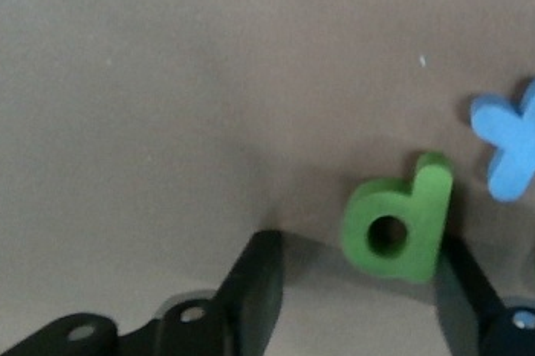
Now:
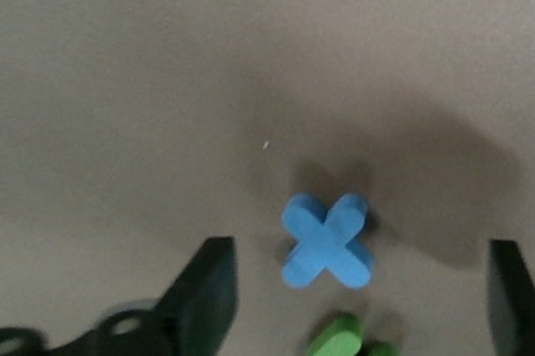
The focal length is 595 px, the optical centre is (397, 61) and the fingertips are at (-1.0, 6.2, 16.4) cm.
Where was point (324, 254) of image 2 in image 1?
[533, 152]
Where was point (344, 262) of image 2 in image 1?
out of view
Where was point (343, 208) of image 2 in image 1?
out of view
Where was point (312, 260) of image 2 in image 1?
[520, 164]
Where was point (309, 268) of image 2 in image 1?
[519, 174]
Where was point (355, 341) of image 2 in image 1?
out of view
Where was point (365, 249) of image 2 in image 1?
out of view
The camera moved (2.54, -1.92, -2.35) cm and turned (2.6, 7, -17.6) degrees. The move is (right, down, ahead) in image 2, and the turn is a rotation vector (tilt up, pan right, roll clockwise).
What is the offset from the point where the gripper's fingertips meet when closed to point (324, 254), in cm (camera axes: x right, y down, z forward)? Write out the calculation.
In image 1: (533, 152)
Lens distortion: small
Without the rotation = (533, 152) rotated by (-2.6, -7, 17.6) degrees = (423, 203)
Parallax in x = 423 - 324 = 99 px
Pixels from centre = 423 - 397 = 26 px
Depth = (focal length * move right - pixels from centre * move ahead) / parallax = (595 * 2.54 - 26 * (-2.35)) / 99 = (1511.3 - (-61.1)) / 99 = 1572.4 / 99 = 15.9 cm
Right of the camera = (x - centre x) * depth / focal length = (324 - 397) * 15.9 / 595 = -2.0 cm
Down from the camera = (y - centre y) * depth / focal length = (254 - 61) * 15.9 / 595 = 5.2 cm
Offset = (right, down, depth) - fingertips = (-2.0, 5.2, 15.9) - (-1.0, 6.2, 16.4) = (-1.0, -1.0, -0.5) cm
Between the fingers? maybe
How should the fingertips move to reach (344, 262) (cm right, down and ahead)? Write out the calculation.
In image 1: out of view, so can't triangulate
Depth: about 15.8 cm
Right of the camera = (x - centre x) * depth / focal length = (344 - 397) * 15.8 / 595 = -1.4 cm
Down from the camera = (y - centre y) * depth / focal length = (262 - 61) * 15.8 / 595 = 5.3 cm
Offset = (right, down, depth) - fingertips = (-1.4, 5.3, 15.8) - (-1.0, 6.2, 16.4) = (-0.4, -0.9, -0.6) cm
Between the fingers? yes
